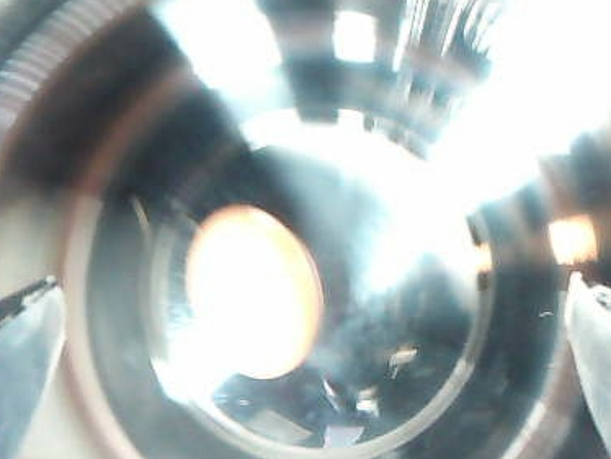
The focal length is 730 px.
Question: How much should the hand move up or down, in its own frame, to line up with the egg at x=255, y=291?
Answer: Down 8.7 cm.

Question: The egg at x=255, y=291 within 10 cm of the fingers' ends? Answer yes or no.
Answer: No.

